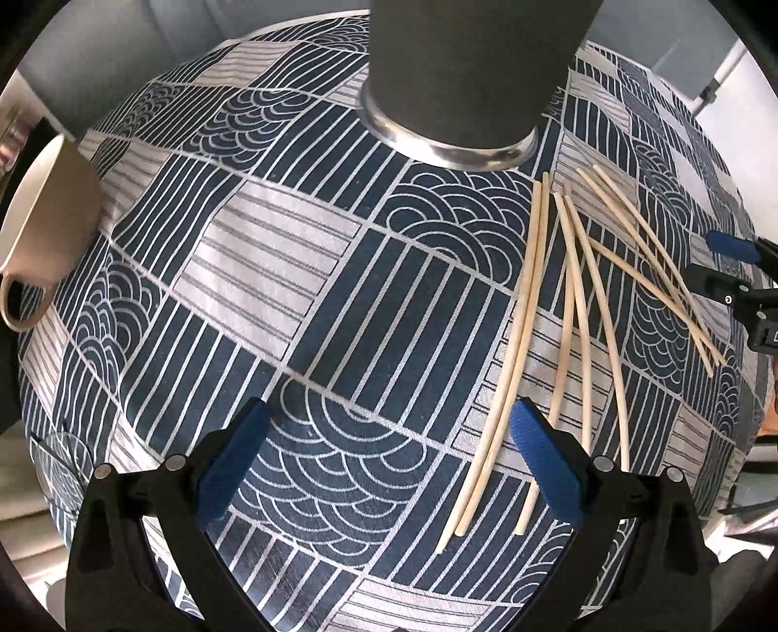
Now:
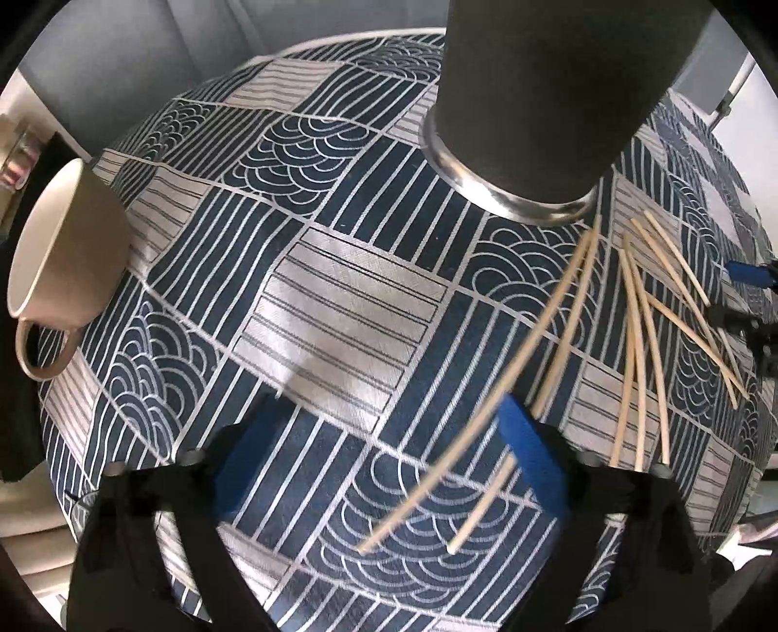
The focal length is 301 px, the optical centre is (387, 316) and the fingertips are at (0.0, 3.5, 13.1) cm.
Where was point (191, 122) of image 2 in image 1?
[162, 102]
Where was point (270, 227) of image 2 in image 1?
[214, 182]
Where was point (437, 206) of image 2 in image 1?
[362, 156]
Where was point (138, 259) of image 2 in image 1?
[107, 220]
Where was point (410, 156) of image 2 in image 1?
[344, 116]
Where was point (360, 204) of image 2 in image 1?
[291, 157]
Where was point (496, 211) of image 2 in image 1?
[424, 159]
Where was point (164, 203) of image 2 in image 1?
[132, 171]
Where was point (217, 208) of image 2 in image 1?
[174, 171]
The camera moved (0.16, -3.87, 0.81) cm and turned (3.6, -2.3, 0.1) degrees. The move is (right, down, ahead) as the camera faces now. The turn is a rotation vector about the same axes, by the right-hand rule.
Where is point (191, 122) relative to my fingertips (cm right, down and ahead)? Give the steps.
In image 1: (162, 102)
Lens distortion: too large to triangulate
Depth ~ 17.6 cm
Right of the camera ~ -16.8 cm
Down from the camera ~ -16.7 cm
Offset = (right, down, depth) - fingertips = (-16.8, -16.7, 17.6) - (0.0, 3.5, 13.1) = (-16.8, -20.2, 4.5) cm
Would the fingertips close on that exact spot? no
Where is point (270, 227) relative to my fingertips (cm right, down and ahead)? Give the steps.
In image 1: (214, 182)
Lens distortion: too large to triangulate
Depth ~ 14.2 cm
Right of the camera ~ -6.0 cm
Down from the camera ~ -4.6 cm
Offset = (right, down, depth) - fingertips = (-6.0, -4.6, 14.2) - (0.0, 3.5, 13.1) = (-6.0, -8.1, 1.1) cm
Would the fingertips close on that exact spot? no
